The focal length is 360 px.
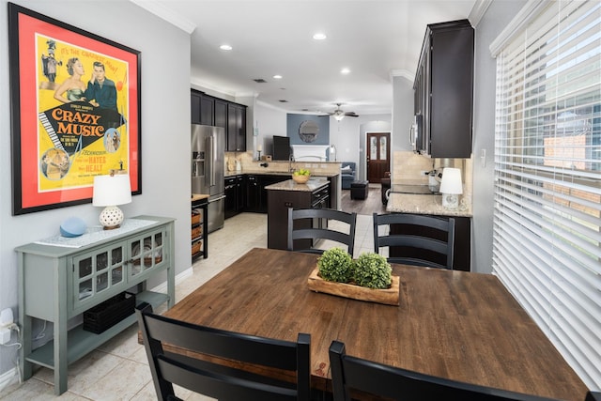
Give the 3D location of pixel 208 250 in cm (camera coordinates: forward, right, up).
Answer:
(488, -124, -68)

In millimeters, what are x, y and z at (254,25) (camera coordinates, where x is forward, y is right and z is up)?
(3613, -458, 1756)

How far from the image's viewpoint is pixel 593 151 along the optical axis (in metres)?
1.31

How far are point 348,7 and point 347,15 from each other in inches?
6.8

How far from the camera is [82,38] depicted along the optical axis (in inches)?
95.0

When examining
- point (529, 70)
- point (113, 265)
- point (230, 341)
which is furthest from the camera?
point (113, 265)

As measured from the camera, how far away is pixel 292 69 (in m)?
5.54

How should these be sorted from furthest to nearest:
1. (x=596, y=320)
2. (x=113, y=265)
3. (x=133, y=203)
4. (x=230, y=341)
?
(x=133, y=203)
(x=113, y=265)
(x=596, y=320)
(x=230, y=341)

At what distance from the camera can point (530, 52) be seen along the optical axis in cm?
189

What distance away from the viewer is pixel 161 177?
3.27 m

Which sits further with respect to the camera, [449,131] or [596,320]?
[449,131]

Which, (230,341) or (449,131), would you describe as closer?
(230,341)

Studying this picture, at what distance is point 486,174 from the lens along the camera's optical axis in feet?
8.77

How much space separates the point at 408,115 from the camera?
565 cm

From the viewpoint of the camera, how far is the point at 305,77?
619cm

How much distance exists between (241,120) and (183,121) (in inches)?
171

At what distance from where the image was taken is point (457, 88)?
2.96 metres

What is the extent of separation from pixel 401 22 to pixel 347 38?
68 cm

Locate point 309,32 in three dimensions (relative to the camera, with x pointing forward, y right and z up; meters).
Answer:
(3.81, 0.09, 1.78)

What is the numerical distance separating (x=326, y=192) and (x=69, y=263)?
4.18 m

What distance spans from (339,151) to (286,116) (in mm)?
2407

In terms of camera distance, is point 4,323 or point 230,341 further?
point 4,323

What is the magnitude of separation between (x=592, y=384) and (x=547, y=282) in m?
0.46
